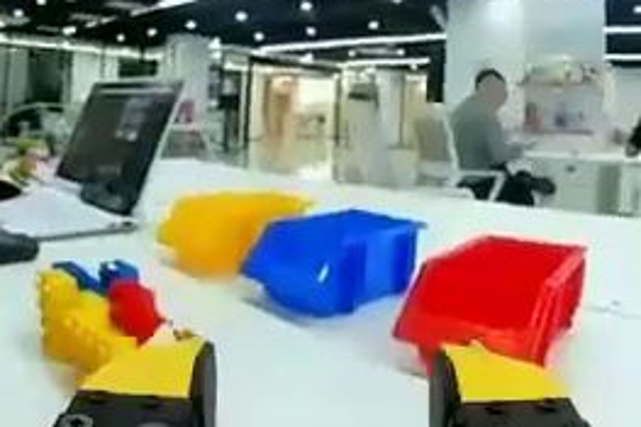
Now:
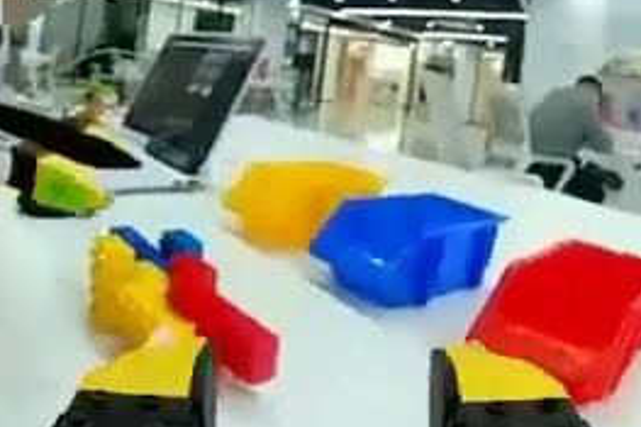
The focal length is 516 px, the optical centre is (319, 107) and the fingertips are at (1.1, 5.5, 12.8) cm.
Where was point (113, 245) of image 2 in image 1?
[56, 278]
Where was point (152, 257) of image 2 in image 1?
[93, 286]
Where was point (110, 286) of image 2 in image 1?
[58, 315]
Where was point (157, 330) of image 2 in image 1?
[111, 351]
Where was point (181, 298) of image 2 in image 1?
[124, 320]
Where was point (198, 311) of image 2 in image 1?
[140, 329]
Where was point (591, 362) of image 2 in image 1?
[514, 342]
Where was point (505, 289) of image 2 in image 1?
[423, 285]
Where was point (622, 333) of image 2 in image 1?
[538, 311]
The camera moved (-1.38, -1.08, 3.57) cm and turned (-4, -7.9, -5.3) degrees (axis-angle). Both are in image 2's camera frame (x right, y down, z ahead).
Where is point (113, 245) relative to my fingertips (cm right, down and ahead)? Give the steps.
Match in image 1: (56, 278)
Lens distortion: too large to triangulate
Estimated depth ≈ 33.7 cm
Right of the camera ≈ -14.6 cm
Down from the camera ≈ 9.8 cm
From the fingertips = (right, down, depth) − fingertips = (-14.6, 9.8, 33.7) − (1.1, 5.5, 12.8) = (-15.7, 4.3, 20.9) cm
Between the fingers? no
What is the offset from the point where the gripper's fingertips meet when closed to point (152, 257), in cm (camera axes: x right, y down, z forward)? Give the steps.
Match in image 1: (93, 286)
Lens distortion: too large to triangulate
Estimated depth ≈ 34.7 cm
Right of the camera ≈ -12.0 cm
Down from the camera ≈ 10.8 cm
From the fingertips = (right, down, depth) − fingertips = (-12.0, 10.8, 34.7) − (1.1, 5.5, 12.8) = (-13.1, 5.3, 21.9) cm
Between the fingers? no
